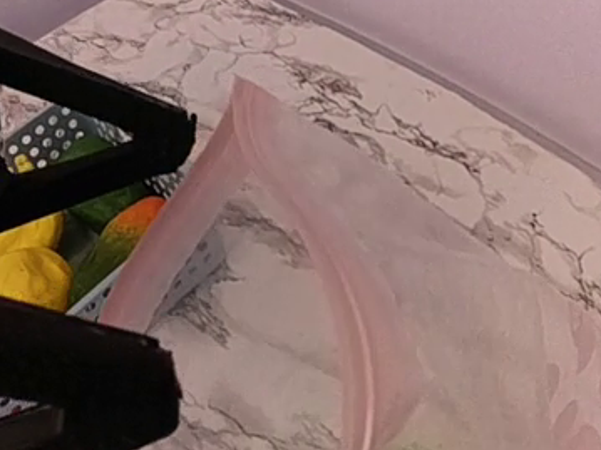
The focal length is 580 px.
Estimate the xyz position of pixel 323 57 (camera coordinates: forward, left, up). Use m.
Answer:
(0.597, -0.025, 0.178)

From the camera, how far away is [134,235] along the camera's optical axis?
40.6 centimetres

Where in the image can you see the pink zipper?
[349, 337]

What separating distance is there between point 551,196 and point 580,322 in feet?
0.390

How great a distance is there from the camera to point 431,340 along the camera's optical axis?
1.243 ft

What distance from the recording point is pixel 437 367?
363 millimetres

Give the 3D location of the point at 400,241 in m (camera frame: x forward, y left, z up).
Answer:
(0.438, -0.077, -0.013)

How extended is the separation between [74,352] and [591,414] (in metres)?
0.371

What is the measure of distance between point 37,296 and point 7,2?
55.8 cm

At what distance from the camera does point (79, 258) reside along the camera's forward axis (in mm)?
467

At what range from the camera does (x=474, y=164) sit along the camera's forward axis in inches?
19.00

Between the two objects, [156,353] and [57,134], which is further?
[57,134]

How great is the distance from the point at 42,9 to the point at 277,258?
0.604m

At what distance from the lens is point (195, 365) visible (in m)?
0.402

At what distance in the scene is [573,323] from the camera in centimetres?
38.1

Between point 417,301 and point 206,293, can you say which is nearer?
point 417,301

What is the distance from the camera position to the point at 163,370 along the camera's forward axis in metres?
0.072

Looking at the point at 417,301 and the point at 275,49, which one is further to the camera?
the point at 275,49
